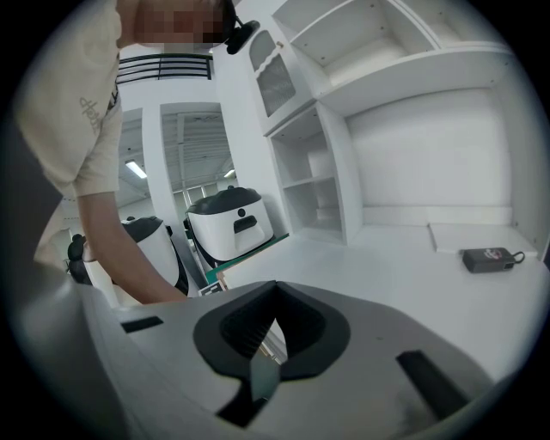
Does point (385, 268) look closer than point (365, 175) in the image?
Yes

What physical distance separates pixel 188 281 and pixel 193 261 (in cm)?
70.3

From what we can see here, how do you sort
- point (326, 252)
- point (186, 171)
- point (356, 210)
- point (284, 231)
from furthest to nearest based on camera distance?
point (186, 171) → point (284, 231) → point (356, 210) → point (326, 252)

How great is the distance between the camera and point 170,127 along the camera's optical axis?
161.7cm

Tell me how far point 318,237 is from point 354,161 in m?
0.368

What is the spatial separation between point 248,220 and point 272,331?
27.02 inches

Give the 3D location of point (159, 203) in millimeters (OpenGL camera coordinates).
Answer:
(-1180, 128, -1048)

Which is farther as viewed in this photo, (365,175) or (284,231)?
(284,231)

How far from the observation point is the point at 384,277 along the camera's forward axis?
0.234m

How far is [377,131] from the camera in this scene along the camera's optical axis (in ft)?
1.298

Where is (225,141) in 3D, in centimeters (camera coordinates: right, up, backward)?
(-129.4, 192.9, -295.2)

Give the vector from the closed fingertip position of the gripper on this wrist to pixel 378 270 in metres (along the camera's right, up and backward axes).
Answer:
(0.268, -0.086, -0.156)

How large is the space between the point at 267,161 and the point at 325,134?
0.701 m

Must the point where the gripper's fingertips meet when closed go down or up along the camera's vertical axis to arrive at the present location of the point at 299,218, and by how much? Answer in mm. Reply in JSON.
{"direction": "up", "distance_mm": 38}

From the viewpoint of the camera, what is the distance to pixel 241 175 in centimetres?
144.1

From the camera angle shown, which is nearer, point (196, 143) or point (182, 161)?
point (196, 143)

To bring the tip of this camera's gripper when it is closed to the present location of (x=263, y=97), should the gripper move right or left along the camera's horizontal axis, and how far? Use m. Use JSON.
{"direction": "left", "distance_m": 0.050}

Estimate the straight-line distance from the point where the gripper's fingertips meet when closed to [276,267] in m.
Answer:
0.323

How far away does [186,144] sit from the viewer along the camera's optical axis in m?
2.428

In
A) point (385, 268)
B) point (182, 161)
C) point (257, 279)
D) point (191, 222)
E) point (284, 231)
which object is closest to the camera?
point (385, 268)

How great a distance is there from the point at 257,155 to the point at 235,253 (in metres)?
0.843

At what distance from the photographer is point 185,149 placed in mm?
2623

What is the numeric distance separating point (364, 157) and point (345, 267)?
48.0 centimetres

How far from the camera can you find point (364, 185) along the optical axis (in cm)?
52.0

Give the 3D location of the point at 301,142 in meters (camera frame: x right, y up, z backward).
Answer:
(0.146, 0.421, -0.673)

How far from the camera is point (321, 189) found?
2.326 feet

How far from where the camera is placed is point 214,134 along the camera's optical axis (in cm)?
246.3
